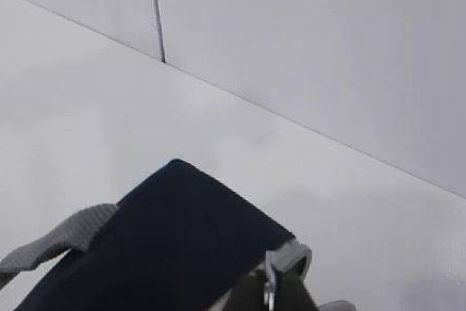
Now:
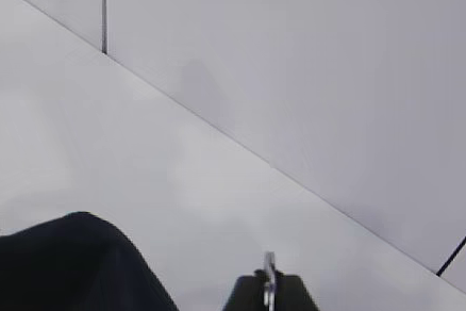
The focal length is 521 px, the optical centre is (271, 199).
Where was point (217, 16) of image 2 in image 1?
[263, 9]
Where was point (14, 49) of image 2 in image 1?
[85, 73]
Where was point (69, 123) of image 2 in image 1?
[145, 131]
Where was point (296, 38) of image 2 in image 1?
[341, 15]
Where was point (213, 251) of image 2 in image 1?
[292, 227]
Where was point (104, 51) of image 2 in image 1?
[163, 60]
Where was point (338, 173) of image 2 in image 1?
[399, 137]
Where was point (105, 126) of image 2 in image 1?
[177, 128]
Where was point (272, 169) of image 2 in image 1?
[335, 144]
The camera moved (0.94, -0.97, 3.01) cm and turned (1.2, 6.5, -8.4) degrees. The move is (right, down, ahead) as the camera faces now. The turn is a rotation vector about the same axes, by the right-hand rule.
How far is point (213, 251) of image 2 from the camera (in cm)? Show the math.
Match in image 1: (292, 227)
Lens distortion: small
With the camera's turn undone = (292, 227) rotated by (-1.2, -6.5, 8.4) degrees = (228, 236)
Shift in x = 228 − 213 = 15 px
Pixels from centre = 228 − 271 = -43 px
Depth = (focal length × move right − pixels from centre × move ahead) ÷ shift = (521 × 0.94 − (-43) × 3.01) ÷ 15 = (489.74 − (-129.43)) ÷ 15 = 619.17 ÷ 15 = 41.3 cm
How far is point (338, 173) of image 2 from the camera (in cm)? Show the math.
Match in image 1: (399, 137)
Lens distortion: small
With the camera's turn undone = (399, 137) rotated by (-1.2, -6.5, 8.4) degrees = (344, 164)
Shift in y = 164 − 173 = -9 px, too small to triangulate
Estimated depth ≈ 45.8 cm
